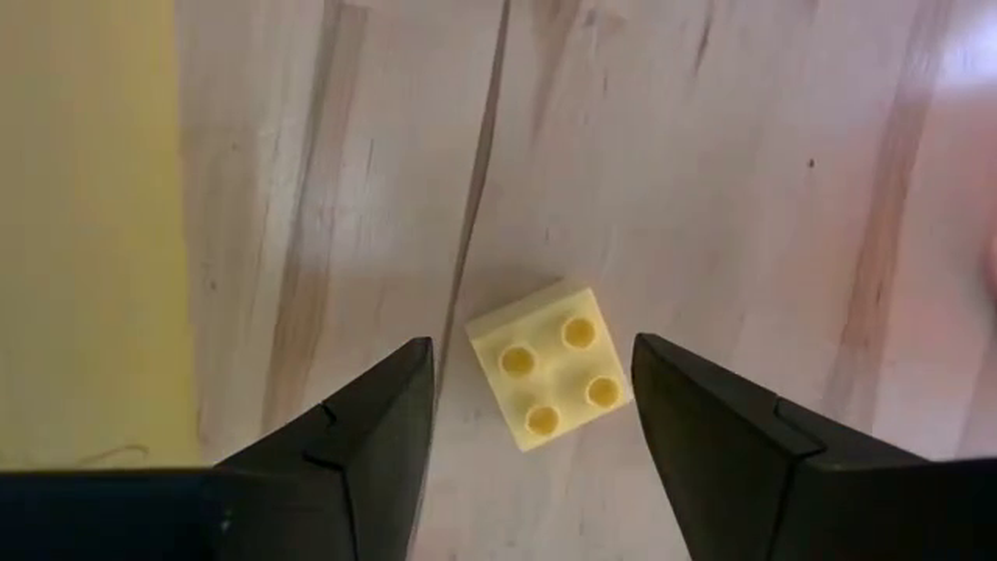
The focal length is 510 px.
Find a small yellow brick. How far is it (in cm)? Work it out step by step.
Pixel: (549, 362)
Endpoints: (492, 389), (611, 336)
Span in pixels = sqrt((611 - 492)^2 + (389 - 336)^2) = 130 px
True span ≈ 3.2 cm
Depth = focal length * true span / span in pixels = 510 * 3.2 / 130 = 12.6 cm
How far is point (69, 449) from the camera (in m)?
0.127
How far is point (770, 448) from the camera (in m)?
0.066
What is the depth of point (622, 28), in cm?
13.7
